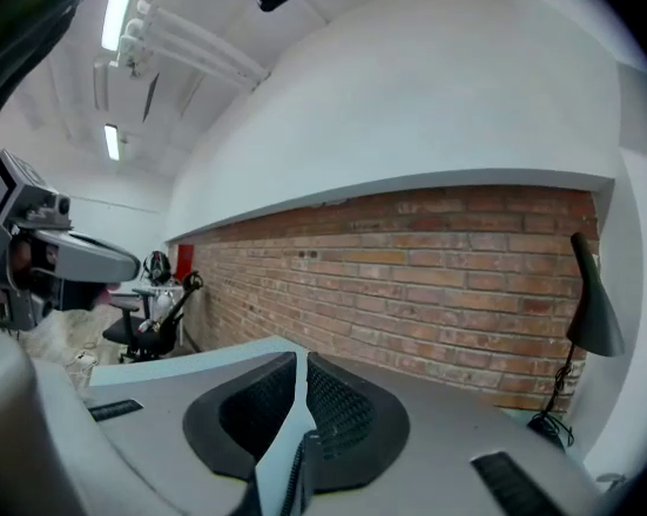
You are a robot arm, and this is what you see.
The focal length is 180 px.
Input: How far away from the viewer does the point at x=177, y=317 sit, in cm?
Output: 124.3
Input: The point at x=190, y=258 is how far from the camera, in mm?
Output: 1909
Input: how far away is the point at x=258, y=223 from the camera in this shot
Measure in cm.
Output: 108.0
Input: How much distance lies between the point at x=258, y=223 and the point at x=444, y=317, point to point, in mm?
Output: 1064
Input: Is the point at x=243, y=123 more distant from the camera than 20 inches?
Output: Yes.
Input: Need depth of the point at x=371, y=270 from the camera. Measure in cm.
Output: 63.5
